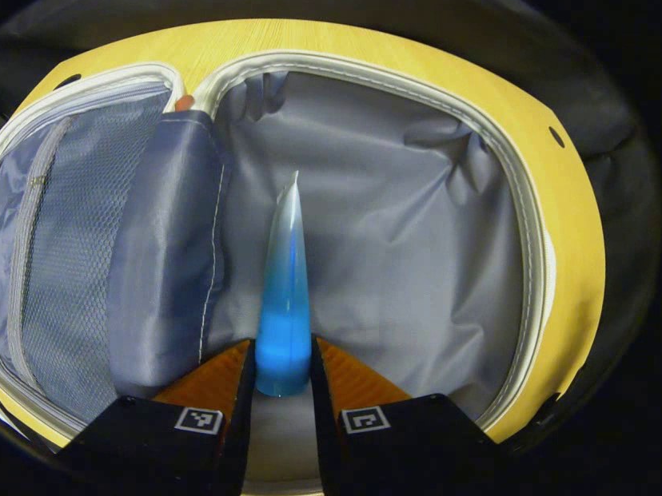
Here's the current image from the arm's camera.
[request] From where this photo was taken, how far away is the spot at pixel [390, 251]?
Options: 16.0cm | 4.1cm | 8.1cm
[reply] 16.0cm
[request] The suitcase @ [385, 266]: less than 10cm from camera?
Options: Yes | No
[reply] No
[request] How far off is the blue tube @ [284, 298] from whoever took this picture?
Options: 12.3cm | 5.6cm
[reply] 12.3cm
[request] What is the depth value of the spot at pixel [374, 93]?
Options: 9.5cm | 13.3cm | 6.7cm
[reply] 13.3cm
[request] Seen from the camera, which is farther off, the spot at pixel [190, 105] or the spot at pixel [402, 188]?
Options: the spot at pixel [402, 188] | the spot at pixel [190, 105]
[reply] the spot at pixel [402, 188]
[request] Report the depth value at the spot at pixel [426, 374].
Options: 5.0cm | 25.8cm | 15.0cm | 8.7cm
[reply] 15.0cm
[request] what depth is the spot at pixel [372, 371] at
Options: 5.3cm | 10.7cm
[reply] 10.7cm
